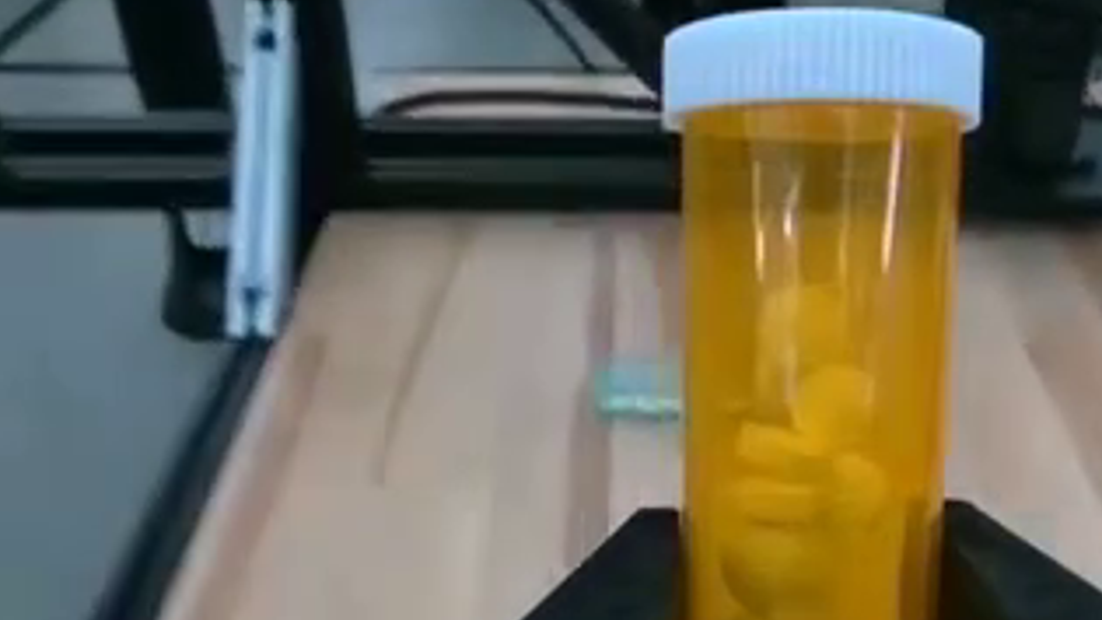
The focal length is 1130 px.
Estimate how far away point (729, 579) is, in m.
0.091
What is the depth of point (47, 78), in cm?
290.8
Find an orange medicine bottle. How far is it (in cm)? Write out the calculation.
Pixel: (823, 99)
Edges: (687, 408), (946, 408)
Apparent size = 946 - 687 = 259 px
Actual size ~ 2.1 cm
Distance = focal length * actual size / apparent size = 1130 * 2.1 / 259 = 9.2 cm
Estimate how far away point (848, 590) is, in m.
0.089
